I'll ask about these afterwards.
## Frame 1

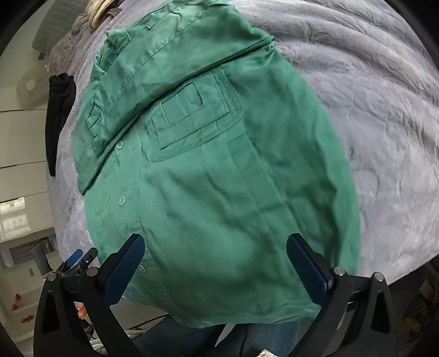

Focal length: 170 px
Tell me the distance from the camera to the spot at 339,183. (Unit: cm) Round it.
11 cm
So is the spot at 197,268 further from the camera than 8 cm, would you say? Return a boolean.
True
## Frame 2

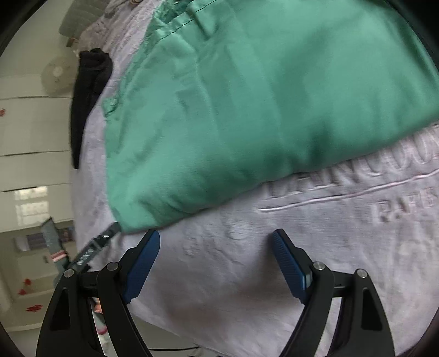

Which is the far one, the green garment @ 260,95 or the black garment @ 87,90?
The black garment
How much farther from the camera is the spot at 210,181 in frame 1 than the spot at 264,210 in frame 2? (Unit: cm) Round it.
2 cm
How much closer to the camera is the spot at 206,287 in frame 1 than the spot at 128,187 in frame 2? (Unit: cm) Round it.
4 cm
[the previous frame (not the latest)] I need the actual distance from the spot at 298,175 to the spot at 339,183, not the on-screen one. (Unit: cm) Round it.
4 cm
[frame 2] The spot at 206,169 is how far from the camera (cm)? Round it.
14 cm
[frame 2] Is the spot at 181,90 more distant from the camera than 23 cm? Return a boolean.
False
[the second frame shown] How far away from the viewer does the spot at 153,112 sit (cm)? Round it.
18 cm
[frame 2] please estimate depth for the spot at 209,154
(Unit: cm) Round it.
14 cm
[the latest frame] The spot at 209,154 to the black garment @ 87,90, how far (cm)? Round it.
54 cm
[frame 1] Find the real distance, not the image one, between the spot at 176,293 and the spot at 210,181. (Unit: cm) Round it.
16 cm
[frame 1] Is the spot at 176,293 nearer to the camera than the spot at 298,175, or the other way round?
The spot at 298,175
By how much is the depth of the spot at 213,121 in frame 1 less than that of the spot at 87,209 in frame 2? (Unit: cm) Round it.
32 cm
